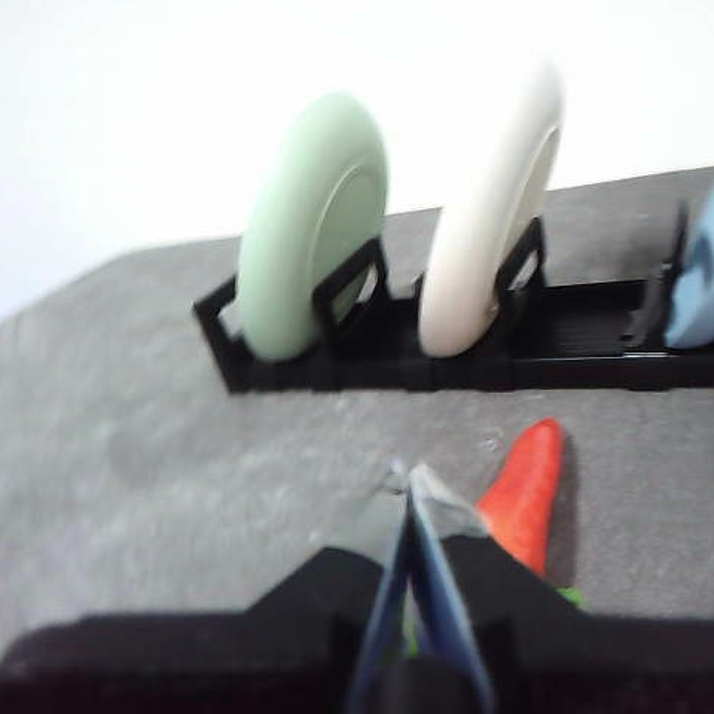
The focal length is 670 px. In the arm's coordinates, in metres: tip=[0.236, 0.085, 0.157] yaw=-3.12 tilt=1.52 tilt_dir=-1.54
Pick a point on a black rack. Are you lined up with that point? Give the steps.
Black rack: at (592, 335)
Going straight down, the gripper lands: below the image
Gap right in the image ≈ 0.101 m
Gap up in the image ≈ 0.311 m
Image right, in the arm's axes = (cos(yaw), sin(yaw)) = (cos(-3.12), sin(-3.12)) = (-1.000, -0.022)
Image up, in the arm's axes = (-sin(yaw), cos(yaw)) = (0.022, -1.000)
Move = gap right · image right + gap up · image up = 0.101 · (-1.000, -0.022) + 0.311 · (0.022, -1.000) = (-0.094, -0.313) m
Goal = tip + move = (0.236, 0.085) + (-0.094, -0.313) = (0.142, -0.228) m
Length of the move = √((-0.094)² + (-0.313)²) = 0.327 m
Lined up (within 0.02 m)? 0.327 ≥ 0.02, so no
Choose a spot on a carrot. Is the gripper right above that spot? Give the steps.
Carrot: at (515, 505)
Going straight down, the gripper lands: below the image
Gap right in the image ≈ 0.023 m
Gap up in the image ≈ 0.130 m
Image right, in the arm's axes = (cos(yaw), sin(yaw)) = (cos(-3.12), sin(-3.12)) = (-1.000, -0.022)
Image up, in the arm's axes = (-sin(yaw), cos(yaw)) = (0.022, -1.000)
Move = gap right · image right + gap up · image up = 0.023 · (-1.000, -0.022) + 0.130 · (0.022, -1.000) = (-0.020, -0.131) m
Goal = tip + move = (0.236, 0.085) + (-0.020, -0.131) = (0.216, -0.046) m
Length of the move = √((-0.020)² + (-0.131)²) = 0.133 m
Lined up (within 0.02 m)? 0.133 ≥ 0.02, so no
